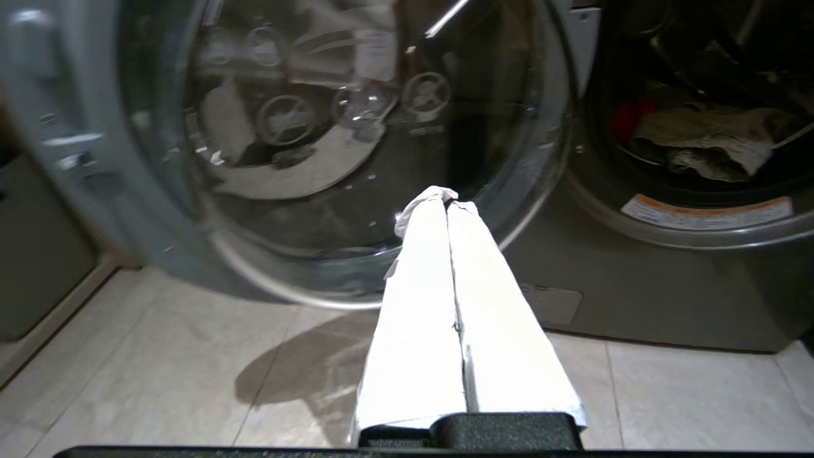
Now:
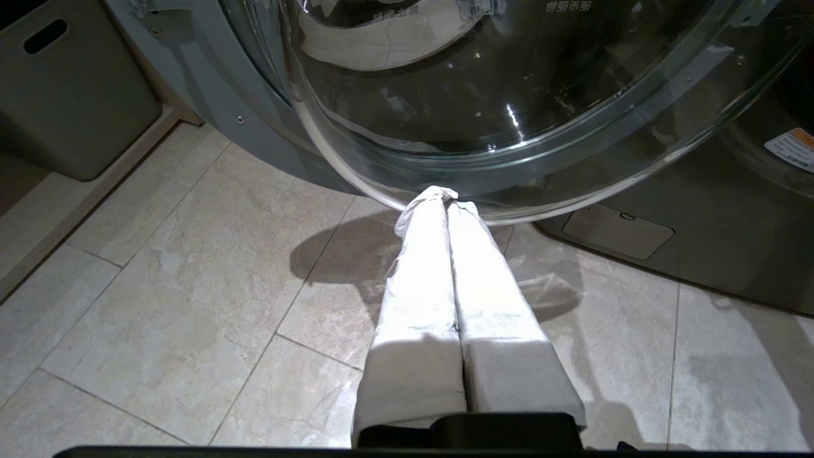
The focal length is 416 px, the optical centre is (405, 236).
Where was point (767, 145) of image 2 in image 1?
[623, 210]
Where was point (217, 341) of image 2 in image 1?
out of view
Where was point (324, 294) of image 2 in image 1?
[272, 416]
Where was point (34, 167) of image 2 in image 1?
out of view
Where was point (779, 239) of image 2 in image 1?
[664, 285]
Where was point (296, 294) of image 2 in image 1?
[242, 420]
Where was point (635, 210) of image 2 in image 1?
[545, 281]
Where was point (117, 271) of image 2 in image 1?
[42, 434]
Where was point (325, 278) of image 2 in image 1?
[273, 398]
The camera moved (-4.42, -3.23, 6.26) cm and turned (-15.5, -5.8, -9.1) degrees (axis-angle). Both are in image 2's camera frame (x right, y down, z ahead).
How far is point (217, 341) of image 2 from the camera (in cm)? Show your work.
Same point in image 1: out of view, so can't triangulate
Depth ≈ 73.0 cm
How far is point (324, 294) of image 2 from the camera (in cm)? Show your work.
Same point in image 1: (272, 416)
Lens distortion: small
With the camera's turn undone = (272, 416) rotated by (15.5, 5.8, 9.1) degrees = (309, 274)
Disparity in y = 274 - 294 = -20 px
Pixels from centre = 274 - 236 = 38 px
Depth = (focal length · move down - pixels from centre · move ahead) / disparity = (416 · (-3.23) - 38 · 6.26) / (-20) = (-1343.68 - 237.88) / (-20) = -1581.56 / (-20) = 79.1 cm
